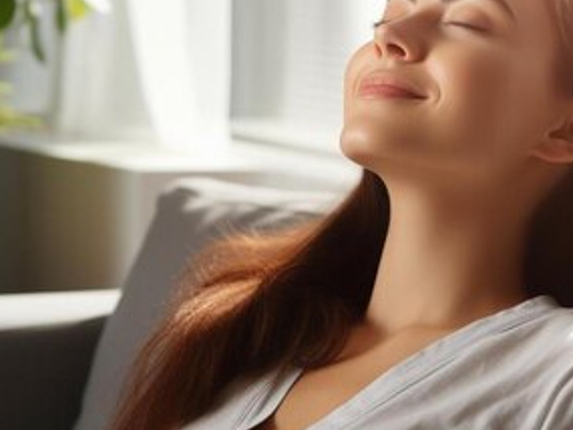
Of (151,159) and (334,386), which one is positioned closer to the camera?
(334,386)

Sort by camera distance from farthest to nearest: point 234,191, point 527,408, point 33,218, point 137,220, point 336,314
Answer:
point 33,218, point 137,220, point 234,191, point 336,314, point 527,408

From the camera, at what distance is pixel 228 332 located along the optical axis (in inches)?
62.8

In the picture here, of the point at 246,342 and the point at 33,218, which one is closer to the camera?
the point at 246,342

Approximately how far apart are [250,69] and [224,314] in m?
1.76

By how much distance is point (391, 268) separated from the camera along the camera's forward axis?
1542mm

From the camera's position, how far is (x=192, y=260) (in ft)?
6.64

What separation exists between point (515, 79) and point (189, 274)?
2.06 feet

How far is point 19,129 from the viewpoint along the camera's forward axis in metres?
4.16

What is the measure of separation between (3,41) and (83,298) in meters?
2.02

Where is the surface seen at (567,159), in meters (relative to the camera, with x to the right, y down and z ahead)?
(0.23, -0.04, 1.46)

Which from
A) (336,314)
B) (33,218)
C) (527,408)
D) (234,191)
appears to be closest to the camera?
(527,408)

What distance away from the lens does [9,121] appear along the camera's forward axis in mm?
3386

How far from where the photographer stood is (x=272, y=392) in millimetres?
1506

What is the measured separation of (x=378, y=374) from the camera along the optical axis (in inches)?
57.2

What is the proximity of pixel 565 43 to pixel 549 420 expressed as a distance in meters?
0.33

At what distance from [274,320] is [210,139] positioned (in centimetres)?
184

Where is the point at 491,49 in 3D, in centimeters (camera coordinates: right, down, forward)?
(16, -13, 144)

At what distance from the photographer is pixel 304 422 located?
145cm

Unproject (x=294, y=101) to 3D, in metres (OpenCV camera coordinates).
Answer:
(0.01, -0.20, 3.23)

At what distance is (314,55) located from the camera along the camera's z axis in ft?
10.3

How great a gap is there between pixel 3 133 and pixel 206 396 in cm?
265

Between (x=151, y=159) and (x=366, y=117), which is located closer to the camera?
(x=366, y=117)
